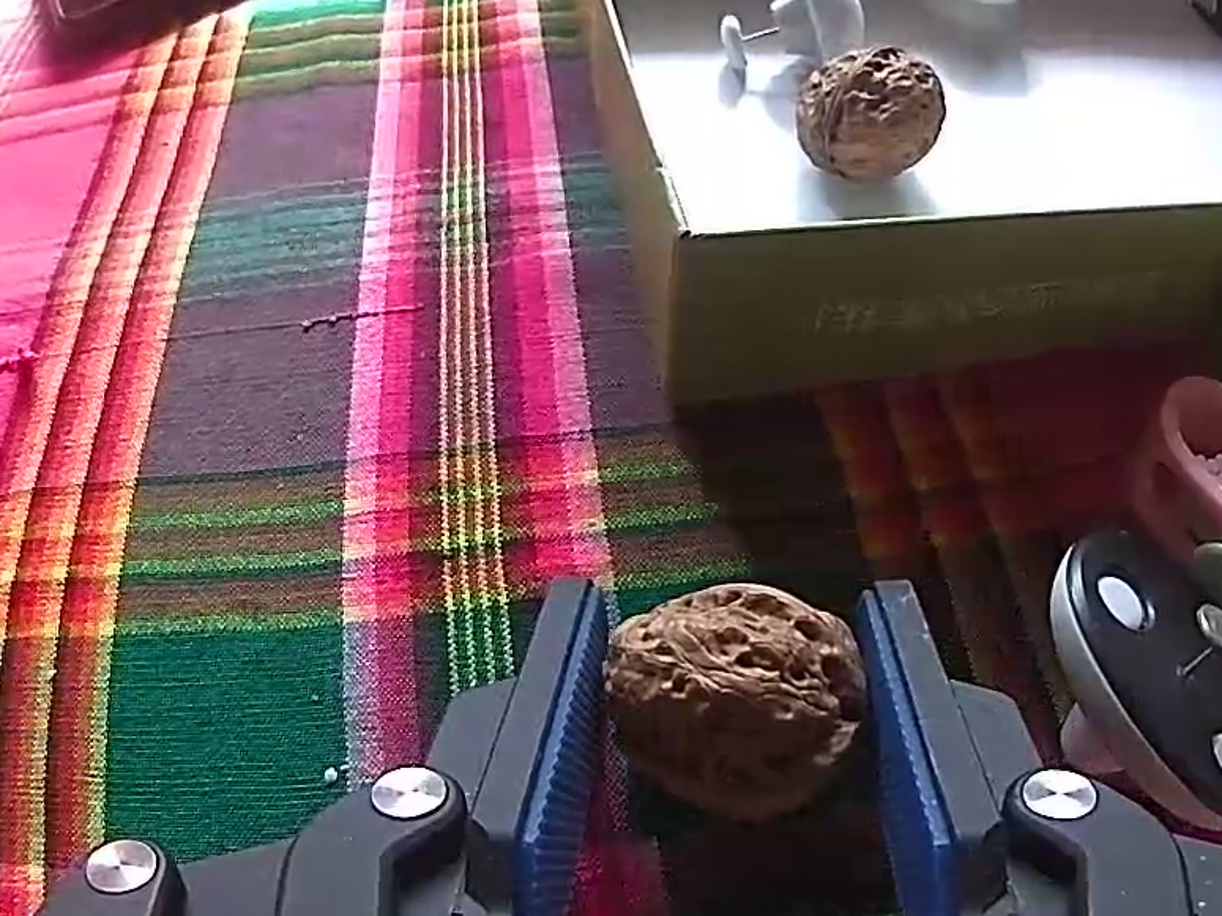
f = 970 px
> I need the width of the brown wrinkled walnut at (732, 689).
It measures about 2.9 cm.
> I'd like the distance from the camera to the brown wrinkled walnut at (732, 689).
The depth is 9.6 cm.
